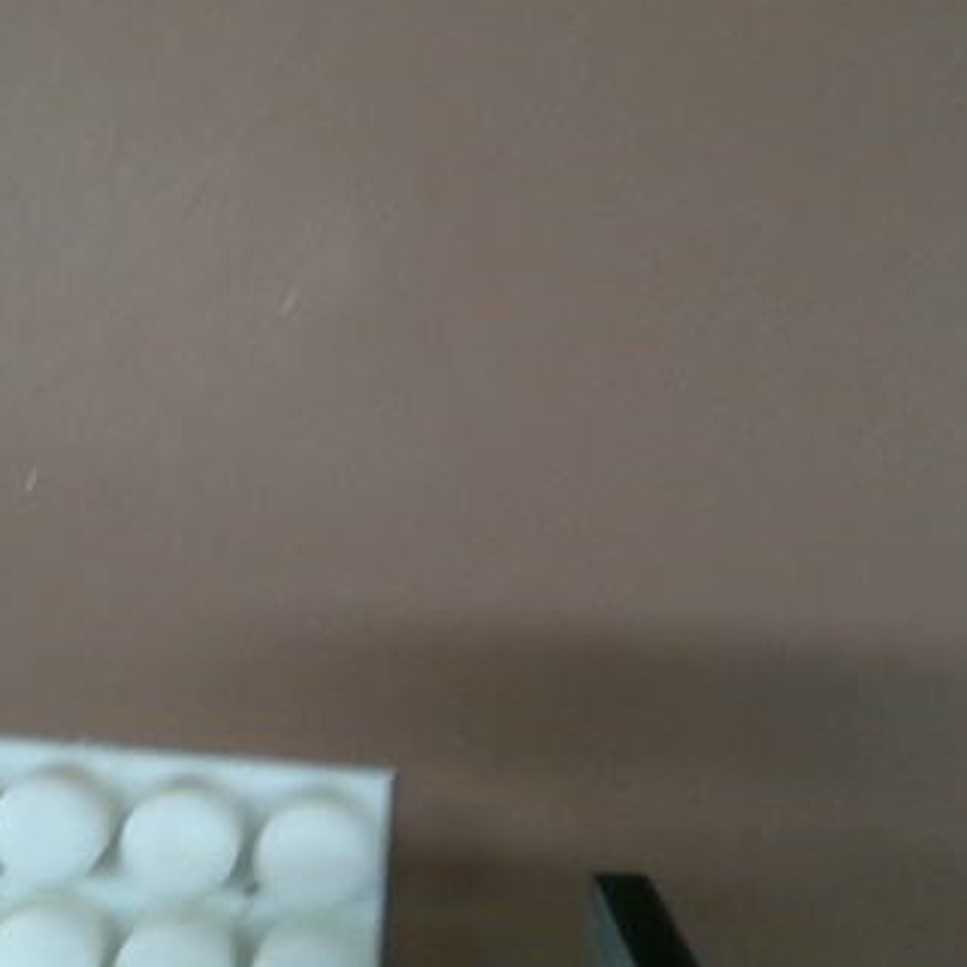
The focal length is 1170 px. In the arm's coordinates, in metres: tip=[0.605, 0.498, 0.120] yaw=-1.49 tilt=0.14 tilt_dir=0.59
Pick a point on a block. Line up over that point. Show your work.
Block: at (140, 932)
Spot straight below the gripper: (322, 717)
Offset right in the image: about -0.030 m
Offset up in the image: about -0.028 m
Image right, in the arm's axes = (cos(yaw), sin(yaw)) = (cos(-1.49), sin(-1.49)) = (0.081, -0.997)
Image up, in the arm's axes = (-sin(yaw), cos(yaw)) = (0.997, 0.081)
Move = offset right * image right + offset up * image up = -0.030 * (0.081, -0.997) + (-0.028) * (0.997, 0.081) = (-0.030, 0.028) m
Goal = tip + move = (0.605, 0.498) + (-0.030, 0.028) = (0.575, 0.526) m
Length of the move = sqrt((-0.030)^2 + 0.028^2) = 0.041 m
Lined up to begin with (within 0.02 m)? 0.041 >= 0.02, so no
